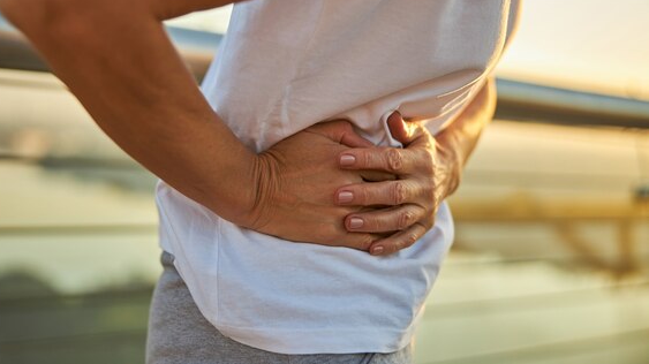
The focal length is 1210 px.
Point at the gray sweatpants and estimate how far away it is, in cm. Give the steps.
Pixel: (211, 344)
Edges: (151, 319), (409, 363)
Apparent size = sqrt((409 - 151)**2 + (363 - 319)**2) = 262 px
Real size ~ 26.0 cm
Depth = focal length * real size / apparent size = 1210 * 26.0 / 262 = 120.1 cm
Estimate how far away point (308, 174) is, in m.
1.19
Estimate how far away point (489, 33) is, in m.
1.18
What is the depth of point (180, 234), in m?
1.21
